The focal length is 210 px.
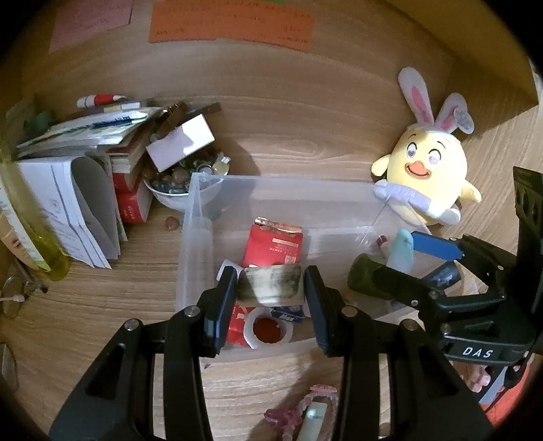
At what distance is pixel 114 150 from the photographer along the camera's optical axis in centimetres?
14.3

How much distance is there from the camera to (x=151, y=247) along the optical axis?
0.21m

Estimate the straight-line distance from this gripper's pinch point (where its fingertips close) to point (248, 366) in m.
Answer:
0.09

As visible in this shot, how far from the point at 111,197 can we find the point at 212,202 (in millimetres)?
112

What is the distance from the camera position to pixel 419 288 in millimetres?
99

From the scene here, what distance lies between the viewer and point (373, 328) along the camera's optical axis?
6.3 centimetres

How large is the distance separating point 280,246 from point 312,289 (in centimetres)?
11.0

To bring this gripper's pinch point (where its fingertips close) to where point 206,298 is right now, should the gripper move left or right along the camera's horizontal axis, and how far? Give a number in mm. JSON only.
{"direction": "left", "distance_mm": 31}

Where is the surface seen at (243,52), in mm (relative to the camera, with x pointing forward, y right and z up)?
(199, -35, 210)

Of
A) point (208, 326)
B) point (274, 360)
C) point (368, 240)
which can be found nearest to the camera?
point (208, 326)

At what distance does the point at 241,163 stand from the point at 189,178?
118mm

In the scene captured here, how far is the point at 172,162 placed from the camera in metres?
0.20

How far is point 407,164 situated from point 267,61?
264 mm

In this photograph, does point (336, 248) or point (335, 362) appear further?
point (336, 248)

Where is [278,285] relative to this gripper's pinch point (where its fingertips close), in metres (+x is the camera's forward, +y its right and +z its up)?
(-0.016, 0.005, -0.003)

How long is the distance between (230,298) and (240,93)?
0.25 m

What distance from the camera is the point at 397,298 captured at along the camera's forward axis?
0.366 feet

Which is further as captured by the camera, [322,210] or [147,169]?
[322,210]

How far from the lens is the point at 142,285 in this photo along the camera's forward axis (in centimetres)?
17.5

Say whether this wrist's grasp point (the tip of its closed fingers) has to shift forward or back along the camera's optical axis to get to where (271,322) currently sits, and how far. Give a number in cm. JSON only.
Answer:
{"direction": "forward", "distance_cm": 2.3}

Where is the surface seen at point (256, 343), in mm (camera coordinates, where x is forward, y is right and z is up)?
(137, -11, -94)

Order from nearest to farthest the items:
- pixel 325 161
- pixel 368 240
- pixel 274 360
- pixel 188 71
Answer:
1. pixel 274 360
2. pixel 188 71
3. pixel 368 240
4. pixel 325 161

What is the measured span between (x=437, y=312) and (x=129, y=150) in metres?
0.27

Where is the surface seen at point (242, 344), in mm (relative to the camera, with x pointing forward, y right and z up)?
(149, -23, -105)

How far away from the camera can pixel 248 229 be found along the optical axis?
0.25 metres

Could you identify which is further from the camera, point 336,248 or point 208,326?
point 336,248

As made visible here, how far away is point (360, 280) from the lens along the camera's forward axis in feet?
0.63
